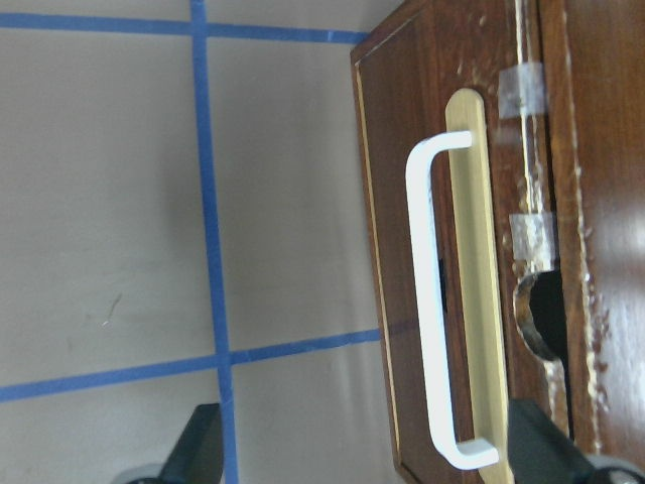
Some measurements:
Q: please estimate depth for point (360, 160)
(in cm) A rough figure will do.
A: 38 cm or so.
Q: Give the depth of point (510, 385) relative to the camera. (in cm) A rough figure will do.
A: I'd say 23 cm.
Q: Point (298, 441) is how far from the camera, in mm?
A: Estimated at 374 mm.
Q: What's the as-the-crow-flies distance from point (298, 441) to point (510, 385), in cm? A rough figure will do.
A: Just about 21 cm.
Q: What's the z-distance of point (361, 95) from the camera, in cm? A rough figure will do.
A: 36 cm.
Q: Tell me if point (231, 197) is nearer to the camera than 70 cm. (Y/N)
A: Y
